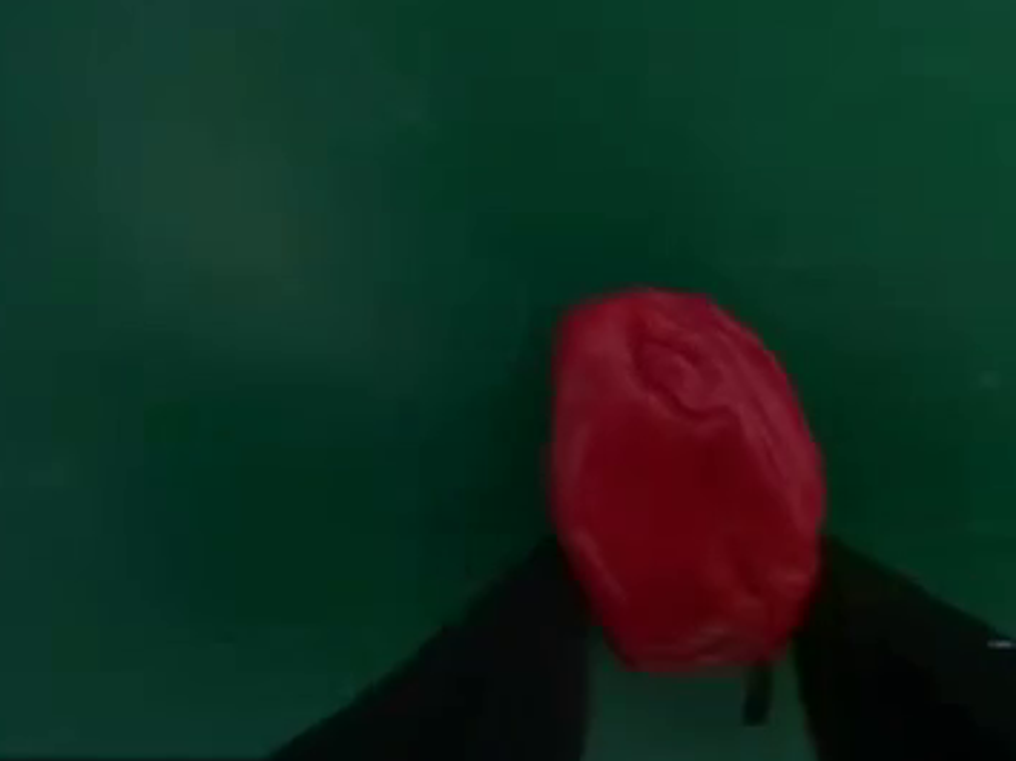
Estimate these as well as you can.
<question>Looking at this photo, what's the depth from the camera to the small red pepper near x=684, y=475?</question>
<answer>Approx. 3.6 in.</answer>
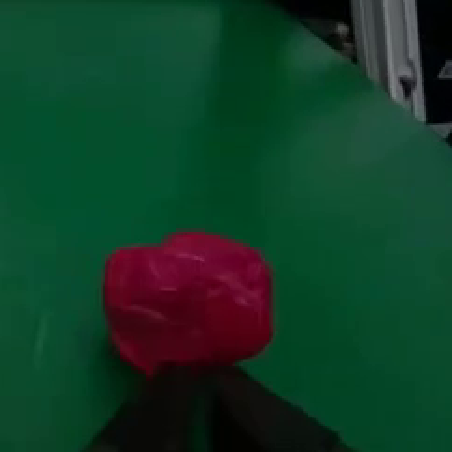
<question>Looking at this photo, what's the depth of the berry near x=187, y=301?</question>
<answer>Approx. 4.0 in.</answer>
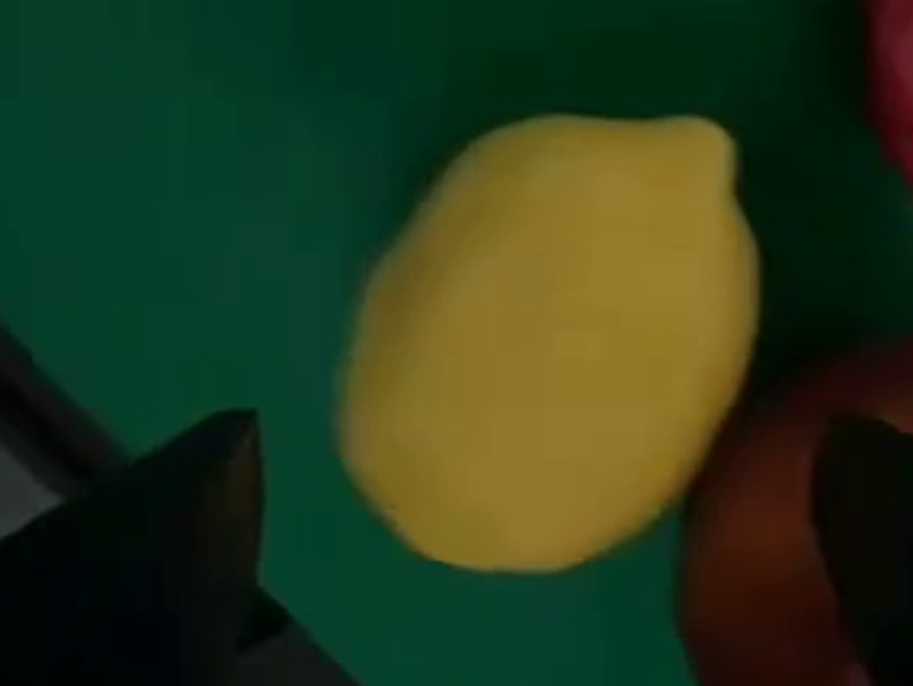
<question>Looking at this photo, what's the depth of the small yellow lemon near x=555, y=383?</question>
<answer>Approx. 5.0 in.</answer>
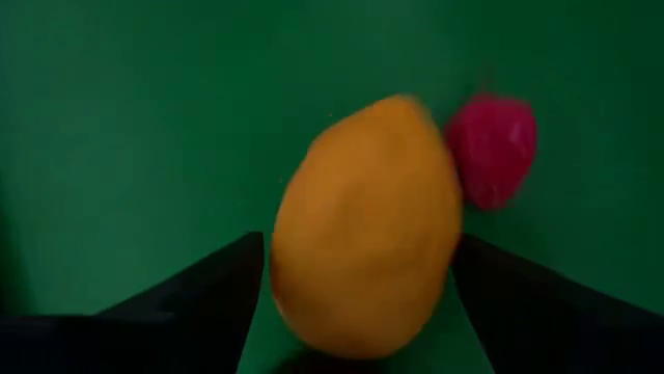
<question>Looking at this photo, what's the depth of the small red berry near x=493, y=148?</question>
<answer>Approx. 4.2 in.</answer>
